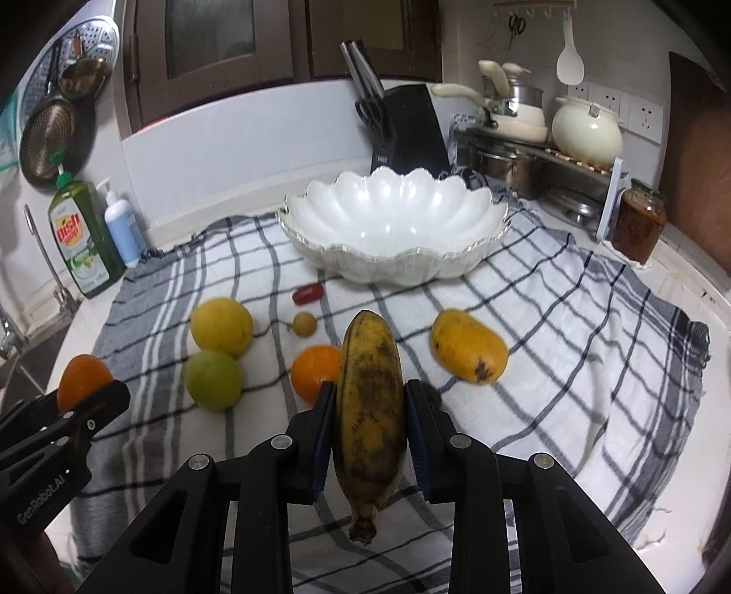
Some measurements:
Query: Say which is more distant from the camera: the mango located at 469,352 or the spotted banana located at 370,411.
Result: I'd go with the mango.
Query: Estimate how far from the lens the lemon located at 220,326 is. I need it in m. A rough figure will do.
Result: Looks like 0.21 m.
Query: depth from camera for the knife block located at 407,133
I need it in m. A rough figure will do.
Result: About 0.45 m.
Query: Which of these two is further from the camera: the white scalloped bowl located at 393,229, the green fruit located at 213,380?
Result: The white scalloped bowl is more distant.
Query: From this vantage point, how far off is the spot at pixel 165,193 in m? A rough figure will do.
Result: The depth is 0.42 m.
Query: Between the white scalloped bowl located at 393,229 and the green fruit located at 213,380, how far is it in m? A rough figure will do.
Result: Around 0.31 m.
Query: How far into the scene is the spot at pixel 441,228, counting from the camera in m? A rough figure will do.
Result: It's about 0.39 m away.
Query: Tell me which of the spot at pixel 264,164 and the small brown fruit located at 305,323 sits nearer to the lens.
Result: Should be the small brown fruit located at 305,323.
